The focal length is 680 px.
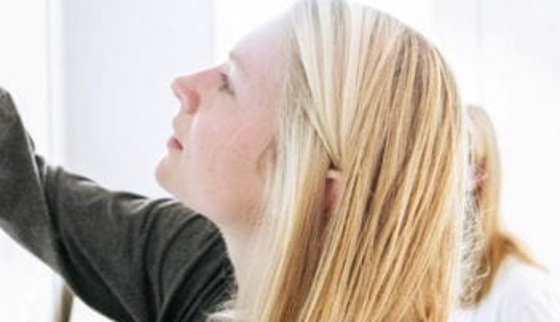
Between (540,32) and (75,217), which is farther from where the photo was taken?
(540,32)

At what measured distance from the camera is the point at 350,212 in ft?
2.17

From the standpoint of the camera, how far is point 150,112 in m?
3.68

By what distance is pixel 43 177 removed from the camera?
0.97 m

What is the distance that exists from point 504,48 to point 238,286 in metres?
3.61

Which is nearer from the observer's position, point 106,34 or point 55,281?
point 55,281

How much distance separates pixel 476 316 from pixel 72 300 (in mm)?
1633

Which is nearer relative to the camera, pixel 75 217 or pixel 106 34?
pixel 75 217

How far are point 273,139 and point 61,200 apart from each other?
1.31ft

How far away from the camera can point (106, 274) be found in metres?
0.97

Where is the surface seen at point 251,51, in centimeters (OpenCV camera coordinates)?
(-3, -12, 75)

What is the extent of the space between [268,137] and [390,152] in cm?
13

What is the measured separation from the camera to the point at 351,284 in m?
0.66

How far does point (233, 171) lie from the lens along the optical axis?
74 centimetres

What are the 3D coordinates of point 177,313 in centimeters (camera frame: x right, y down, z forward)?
(-14, 21, 91)

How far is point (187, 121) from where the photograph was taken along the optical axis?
797 mm

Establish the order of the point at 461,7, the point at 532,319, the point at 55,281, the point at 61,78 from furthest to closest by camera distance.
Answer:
the point at 461,7 > the point at 61,78 > the point at 55,281 > the point at 532,319

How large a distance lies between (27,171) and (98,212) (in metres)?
0.13

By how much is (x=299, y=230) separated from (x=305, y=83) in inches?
5.8

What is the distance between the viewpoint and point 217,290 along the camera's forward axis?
2.95 feet

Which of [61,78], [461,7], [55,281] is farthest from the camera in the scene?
[461,7]

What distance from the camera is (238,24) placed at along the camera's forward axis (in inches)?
151

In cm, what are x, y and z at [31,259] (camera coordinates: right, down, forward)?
(-60, 24, 158)
